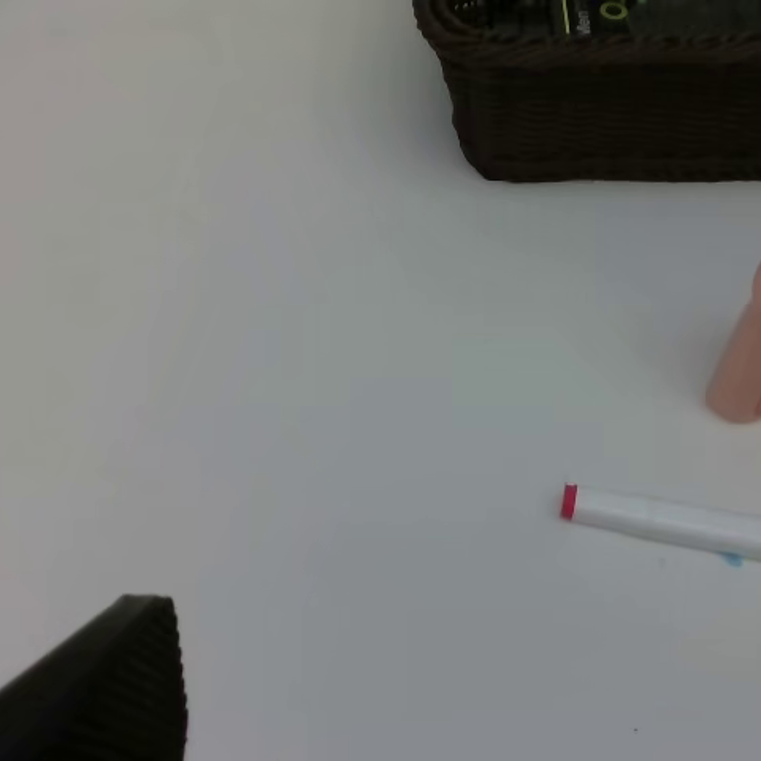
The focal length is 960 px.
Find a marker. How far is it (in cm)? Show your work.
Position in the image: (745, 538)
Edge pixels: (747, 559), (754, 517)
Apparent span = sqrt((754 - 747)^2 + (559 - 517)^2) = 43 px
Physical span: about 1.8 cm
Distance = focal length * physical span / apparent span = 960 * 1.8 / 43 = 40.2 cm
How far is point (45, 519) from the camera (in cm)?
40.4
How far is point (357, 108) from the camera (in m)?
0.56
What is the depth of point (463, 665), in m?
0.38
